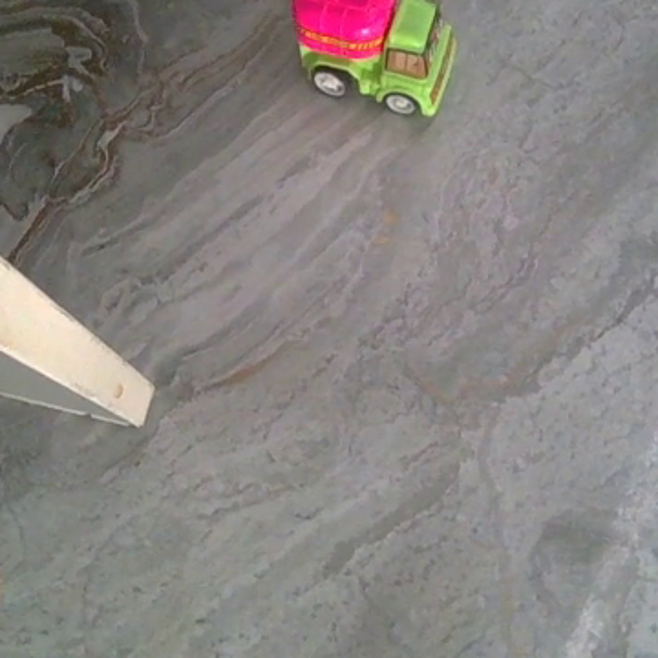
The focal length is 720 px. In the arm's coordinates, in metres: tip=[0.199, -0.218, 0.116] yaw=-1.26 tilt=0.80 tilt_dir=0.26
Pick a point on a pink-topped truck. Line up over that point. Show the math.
Pink-topped truck: at (373, 37)
Where the gripper would land: (325, 559)
Offset right in the picture ~ 0.013 m
Offset up in the picture ~ 0.143 m
Picture right, in the arm's axes = (cos(yaw), sin(yaw)) = (cos(-1.26), sin(-1.26)) = (0.306, -0.952)
Picture up, in the arm's axes = (-sin(yaw), cos(yaw)) = (0.952, 0.306)
Move = offset right * picture right + offset up * picture up = 0.013 * (0.306, -0.952) + 0.143 * (0.952, 0.306) = (0.140, 0.031) m
Target = tip + move = (0.199, -0.218) + (0.140, 0.031) = (0.339, -0.187) m
Distance to move = sqrt(0.140**2 + 0.031**2) = 0.143 m
Already lined up (within 0.02 m)? 0.143 >= 0.02, so no
